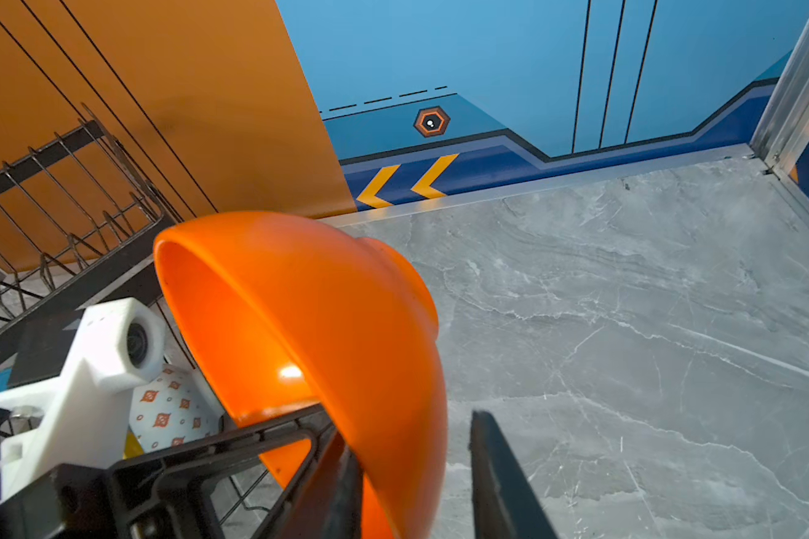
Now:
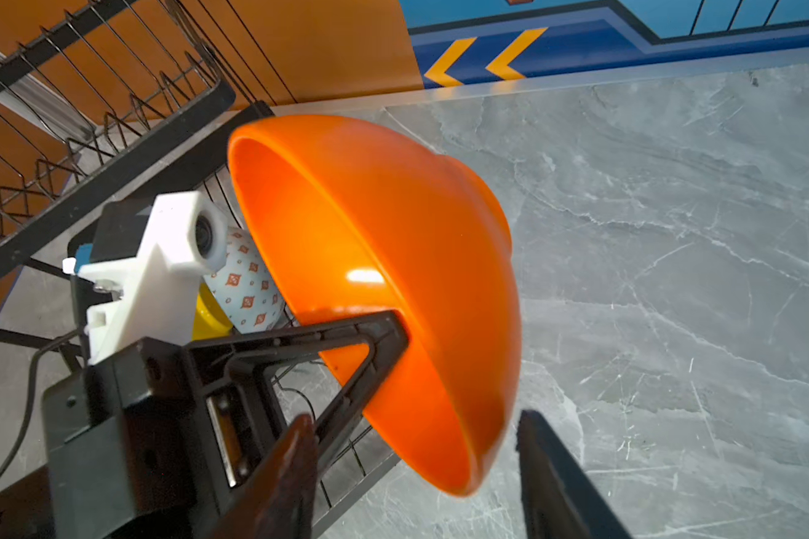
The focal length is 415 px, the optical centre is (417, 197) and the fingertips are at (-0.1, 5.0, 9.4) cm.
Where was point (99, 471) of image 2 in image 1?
out of view
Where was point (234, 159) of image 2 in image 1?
[160, 262]
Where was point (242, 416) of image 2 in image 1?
out of view
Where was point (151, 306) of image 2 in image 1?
[74, 428]
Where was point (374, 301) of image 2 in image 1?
[308, 395]
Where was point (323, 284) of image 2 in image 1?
[258, 384]
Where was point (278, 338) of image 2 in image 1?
[213, 445]
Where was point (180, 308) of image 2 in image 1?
[108, 426]
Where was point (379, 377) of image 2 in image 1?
[319, 474]
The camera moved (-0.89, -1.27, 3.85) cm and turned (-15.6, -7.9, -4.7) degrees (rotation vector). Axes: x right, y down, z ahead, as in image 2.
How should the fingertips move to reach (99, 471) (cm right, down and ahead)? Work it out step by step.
Match in image 1: out of view, so can't triangulate
Depth by eye ≈ 11.3 cm
Right of the camera ≈ -8.7 cm
Down from the camera ≈ 7.0 cm
Offset = (right, down, depth) - fingertips = (-8.7, 7.0, 11.3) - (-0.1, 5.0, 9.4) = (-8.6, 2.0, 1.9) cm
If I closed now, would that point be between the fingertips? no
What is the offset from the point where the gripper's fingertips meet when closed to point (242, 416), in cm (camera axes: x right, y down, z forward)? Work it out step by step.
Match in image 1: out of view, so can't triangulate
Depth by eye ≈ 15.4 cm
Right of the camera ≈ -6.5 cm
Down from the camera ≈ 7.6 cm
Offset = (right, down, depth) - fingertips = (-6.5, 7.6, 15.4) - (-0.1, 5.0, 9.4) = (-6.4, 2.6, 6.0) cm
If I closed now, would that point be between the fingertips? no
